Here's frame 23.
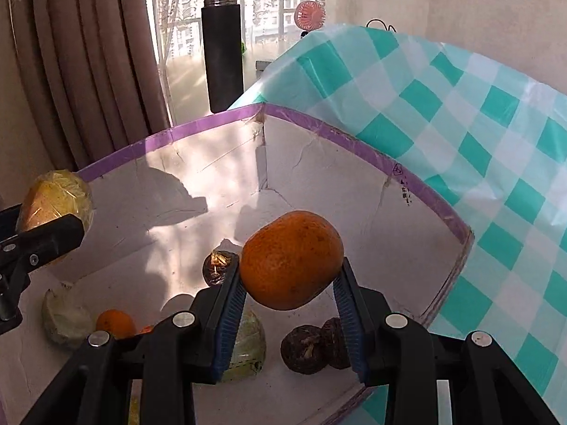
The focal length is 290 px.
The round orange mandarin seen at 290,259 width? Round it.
About 4 centimetres across.

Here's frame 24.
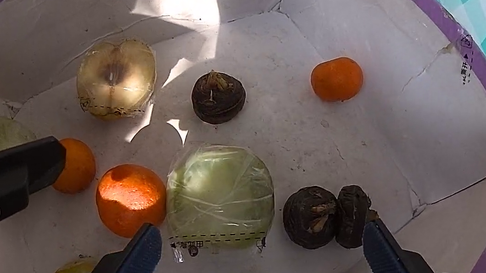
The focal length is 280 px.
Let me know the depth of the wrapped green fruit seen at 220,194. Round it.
The wrapped green fruit seen at 220,194 sits about 15 centimetres away.

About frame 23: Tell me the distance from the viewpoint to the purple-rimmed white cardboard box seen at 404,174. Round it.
I'd estimate 20 centimetres.

